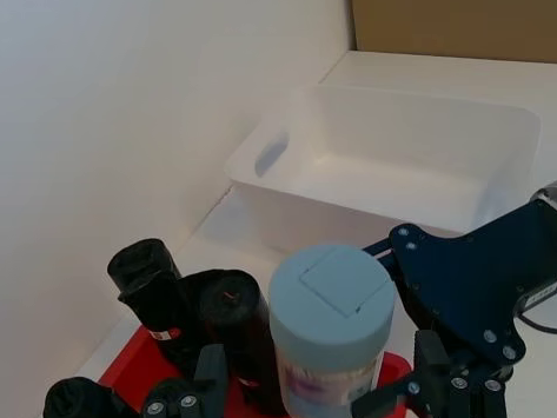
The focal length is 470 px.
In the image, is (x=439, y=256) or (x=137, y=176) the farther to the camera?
(x=137, y=176)

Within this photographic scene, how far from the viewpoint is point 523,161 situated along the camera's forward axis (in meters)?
0.478

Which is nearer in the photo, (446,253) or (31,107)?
(446,253)

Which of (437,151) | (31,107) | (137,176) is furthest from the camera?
(437,151)

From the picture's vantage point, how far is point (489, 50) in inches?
29.27

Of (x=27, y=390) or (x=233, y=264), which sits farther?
(x=233, y=264)

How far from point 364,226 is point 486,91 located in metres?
0.409

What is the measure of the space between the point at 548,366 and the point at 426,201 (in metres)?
0.227

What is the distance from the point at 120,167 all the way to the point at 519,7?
621 mm

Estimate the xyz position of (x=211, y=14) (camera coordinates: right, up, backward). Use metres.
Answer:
(-0.082, 0.238, -0.567)

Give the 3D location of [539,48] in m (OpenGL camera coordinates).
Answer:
(0.413, 0.253, -0.704)

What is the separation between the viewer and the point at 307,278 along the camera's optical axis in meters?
0.197

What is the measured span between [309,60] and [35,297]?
0.543 m

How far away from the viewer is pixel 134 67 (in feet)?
1.615

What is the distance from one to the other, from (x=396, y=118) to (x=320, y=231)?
7.37 inches

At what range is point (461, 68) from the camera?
0.753 meters

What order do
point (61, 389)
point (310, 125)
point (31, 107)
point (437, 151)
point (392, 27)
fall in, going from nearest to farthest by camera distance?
point (61, 389)
point (31, 107)
point (437, 151)
point (310, 125)
point (392, 27)

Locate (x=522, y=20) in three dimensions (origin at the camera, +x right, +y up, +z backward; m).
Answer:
(0.377, 0.292, -0.689)

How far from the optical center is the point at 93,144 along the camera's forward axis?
468mm

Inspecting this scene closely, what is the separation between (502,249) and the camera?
0.223 meters

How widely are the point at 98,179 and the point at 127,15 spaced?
16.9cm

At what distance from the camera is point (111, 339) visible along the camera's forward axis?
527 millimetres

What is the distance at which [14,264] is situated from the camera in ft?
1.388
